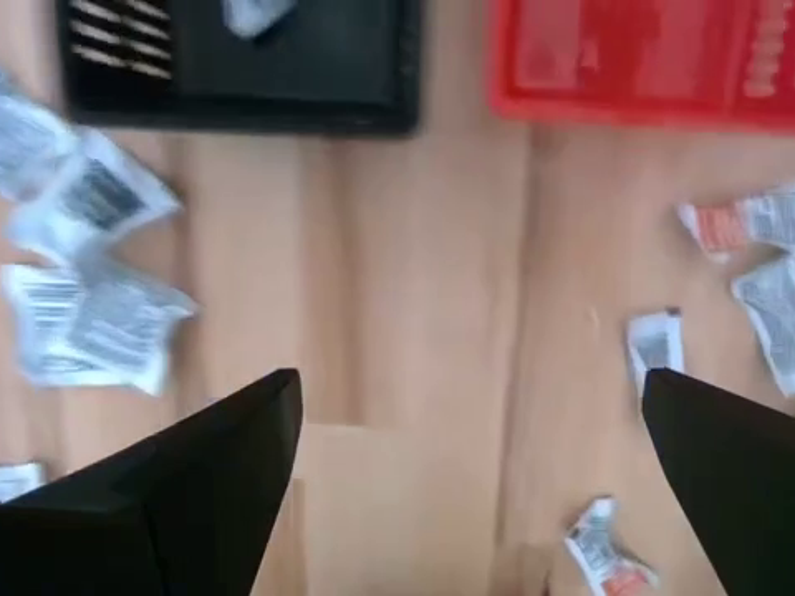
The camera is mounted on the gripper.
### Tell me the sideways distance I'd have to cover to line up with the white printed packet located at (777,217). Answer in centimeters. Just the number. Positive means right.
13.0

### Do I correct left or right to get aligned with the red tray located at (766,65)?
right

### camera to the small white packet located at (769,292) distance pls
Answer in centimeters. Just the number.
22.8

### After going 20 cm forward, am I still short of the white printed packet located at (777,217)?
no

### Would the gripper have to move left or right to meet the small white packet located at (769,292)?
right

